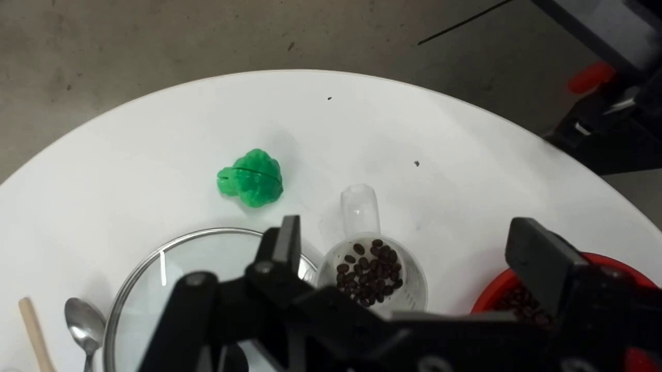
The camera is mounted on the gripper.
<question>So how far away from us is the point at column 325, row 217 in this picture?</question>
<answer>378 mm</answer>
<question>Can you tell how far the green broccoli-like toy at column 257, row 179 is from the camera?</question>
<answer>334 mm</answer>
<question>The point at column 542, row 312 — depth?</question>
<answer>349 mm</answer>
